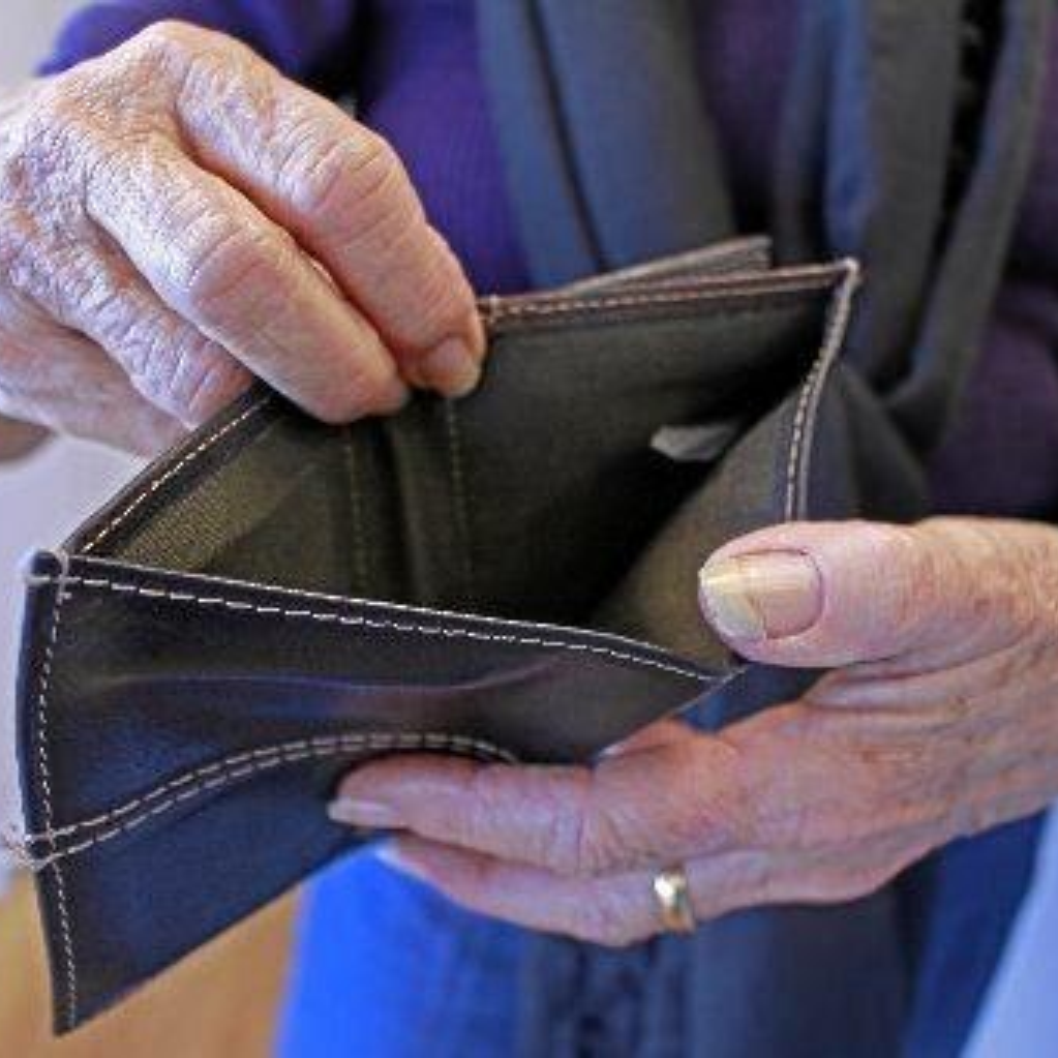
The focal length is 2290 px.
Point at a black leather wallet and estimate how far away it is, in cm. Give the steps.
Position in the image: (404, 597)
Opposite edges: (13, 845), (851, 293)
Size in the image = √((851 − 13)² + (845 − 293)²) = 1003 px
Real size ≈ 13.0 cm
Distance = focal length × real size / size in the image = 2290 × 13.0 / 1003 = 29.7 cm
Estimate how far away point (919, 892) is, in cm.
41.3
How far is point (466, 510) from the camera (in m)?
0.316
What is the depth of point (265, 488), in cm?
28.1
